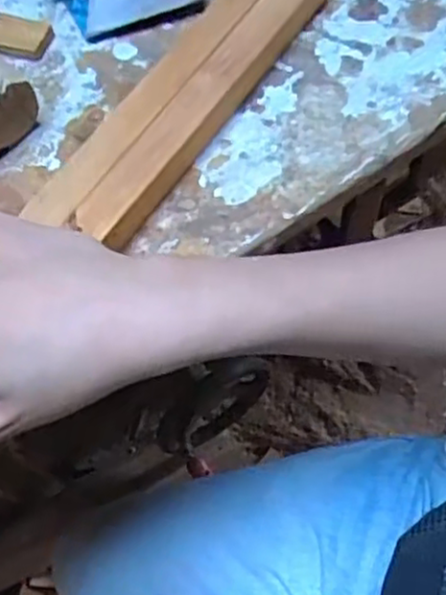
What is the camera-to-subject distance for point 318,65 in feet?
1.193

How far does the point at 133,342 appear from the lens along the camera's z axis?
256mm

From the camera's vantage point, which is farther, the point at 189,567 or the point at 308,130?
the point at 189,567

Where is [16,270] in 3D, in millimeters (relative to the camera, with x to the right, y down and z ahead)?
(-76, -10, 258)

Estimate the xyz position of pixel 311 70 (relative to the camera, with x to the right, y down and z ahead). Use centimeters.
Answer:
(4.4, -11.4, 36.2)

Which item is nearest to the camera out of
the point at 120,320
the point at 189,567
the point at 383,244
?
the point at 120,320

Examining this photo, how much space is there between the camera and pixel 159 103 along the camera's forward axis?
0.331 meters

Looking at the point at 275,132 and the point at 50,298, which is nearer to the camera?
the point at 50,298

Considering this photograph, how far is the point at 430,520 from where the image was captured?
0.433 m

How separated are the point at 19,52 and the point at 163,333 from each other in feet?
0.655

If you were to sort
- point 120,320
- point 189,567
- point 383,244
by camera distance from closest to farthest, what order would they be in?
point 120,320
point 383,244
point 189,567

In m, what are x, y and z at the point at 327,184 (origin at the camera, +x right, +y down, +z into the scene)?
(0.048, -0.052, 0.331)

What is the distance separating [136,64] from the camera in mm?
370

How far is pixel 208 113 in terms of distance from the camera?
32.2cm

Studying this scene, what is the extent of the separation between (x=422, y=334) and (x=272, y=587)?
0.860 feet

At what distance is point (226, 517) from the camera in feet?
1.759

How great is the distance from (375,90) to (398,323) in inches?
4.82

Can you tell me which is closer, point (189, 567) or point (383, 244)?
point (383, 244)

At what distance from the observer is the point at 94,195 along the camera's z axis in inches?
12.06

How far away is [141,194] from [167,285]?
2.12 inches

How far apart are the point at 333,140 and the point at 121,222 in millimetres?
113

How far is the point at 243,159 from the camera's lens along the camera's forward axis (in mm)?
340

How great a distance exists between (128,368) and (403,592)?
0.253 meters
